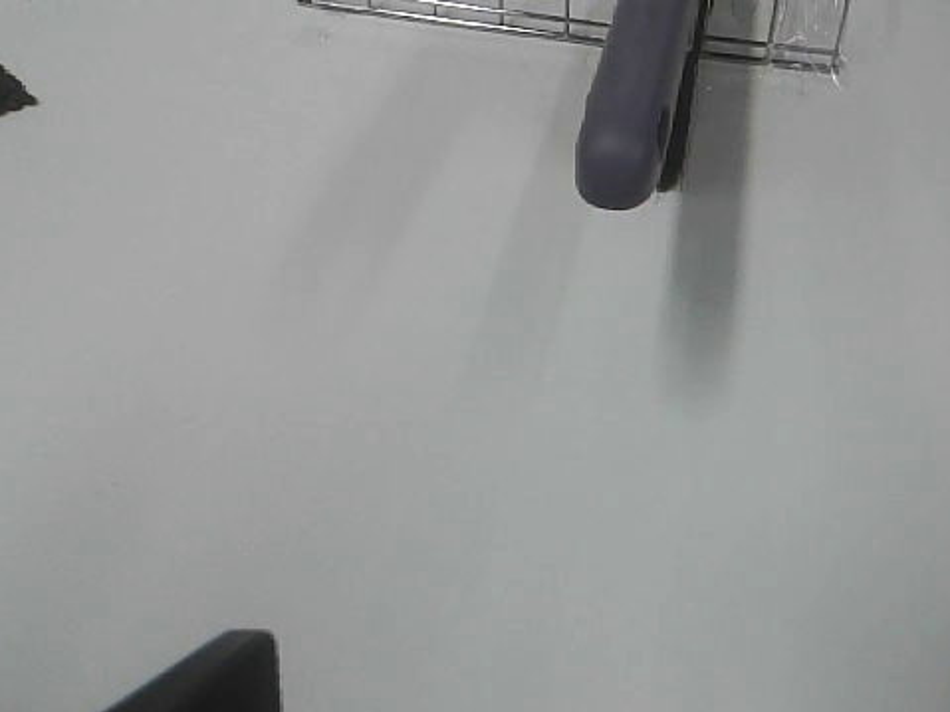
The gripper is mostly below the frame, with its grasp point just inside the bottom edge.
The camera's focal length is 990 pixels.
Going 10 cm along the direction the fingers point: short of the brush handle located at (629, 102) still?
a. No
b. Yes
b. Yes
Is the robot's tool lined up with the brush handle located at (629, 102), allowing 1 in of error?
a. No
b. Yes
a. No
